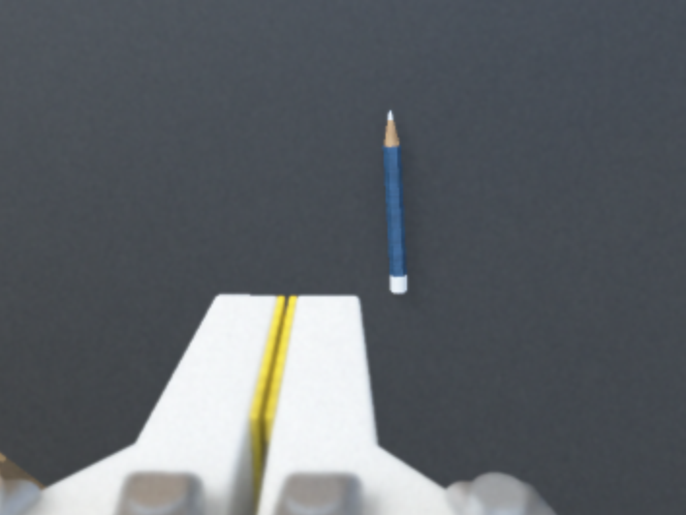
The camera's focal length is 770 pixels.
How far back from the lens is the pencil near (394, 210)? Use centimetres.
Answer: 38.7 centimetres
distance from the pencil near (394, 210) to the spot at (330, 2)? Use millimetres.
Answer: 104 millimetres
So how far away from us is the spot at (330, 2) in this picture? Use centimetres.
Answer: 36.1 centimetres
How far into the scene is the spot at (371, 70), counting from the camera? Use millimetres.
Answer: 372 millimetres
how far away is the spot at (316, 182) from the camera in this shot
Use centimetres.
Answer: 39.1 centimetres
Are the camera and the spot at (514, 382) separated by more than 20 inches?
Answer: no
